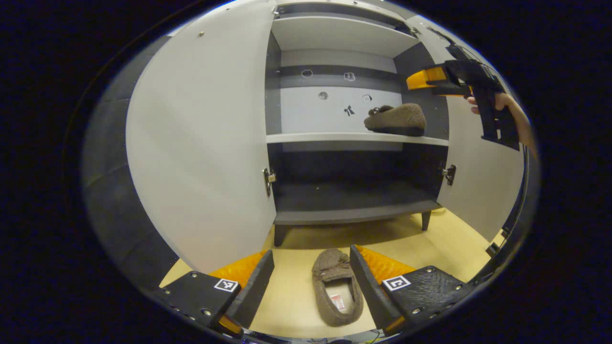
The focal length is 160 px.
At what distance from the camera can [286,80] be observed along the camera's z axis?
1.558ft

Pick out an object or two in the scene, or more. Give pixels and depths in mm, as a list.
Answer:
- floor shoe (336, 287): 218 mm

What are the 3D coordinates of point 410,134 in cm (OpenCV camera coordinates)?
(22.1, -9.4, 25.7)

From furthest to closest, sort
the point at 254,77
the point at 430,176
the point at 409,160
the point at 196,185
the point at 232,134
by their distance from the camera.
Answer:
the point at 409,160, the point at 430,176, the point at 254,77, the point at 232,134, the point at 196,185

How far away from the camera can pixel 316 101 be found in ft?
1.655

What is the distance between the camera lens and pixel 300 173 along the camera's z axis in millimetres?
558

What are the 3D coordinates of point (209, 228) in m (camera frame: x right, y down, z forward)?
(-0.092, 0.059, 0.116)

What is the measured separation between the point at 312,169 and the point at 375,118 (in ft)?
0.966

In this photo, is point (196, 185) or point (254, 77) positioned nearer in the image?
point (196, 185)

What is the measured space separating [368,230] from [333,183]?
0.671ft

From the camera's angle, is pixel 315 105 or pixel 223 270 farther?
pixel 315 105

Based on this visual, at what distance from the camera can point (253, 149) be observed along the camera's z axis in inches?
8.98

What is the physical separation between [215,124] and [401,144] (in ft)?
1.992

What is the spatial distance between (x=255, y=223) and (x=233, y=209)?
0.227 feet

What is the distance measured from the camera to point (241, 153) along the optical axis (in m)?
0.192

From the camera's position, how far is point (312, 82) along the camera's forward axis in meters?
0.477

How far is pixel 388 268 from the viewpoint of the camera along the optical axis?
78 millimetres

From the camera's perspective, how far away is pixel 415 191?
0.389m
